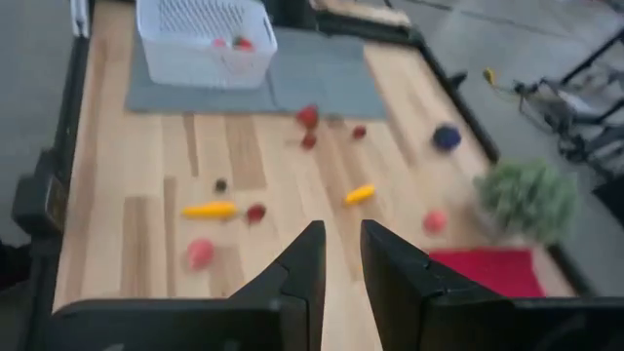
With the camera unmoved, the horizontal direction the pink ball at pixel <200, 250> must move in to be centred is right.
Pushing the pink ball to the small red fruit at pixel <308, 113> moves it, in depth from the camera, farther
direction to move the pink ball to reach the small red fruit at pixel <308, 113>, left or right: right
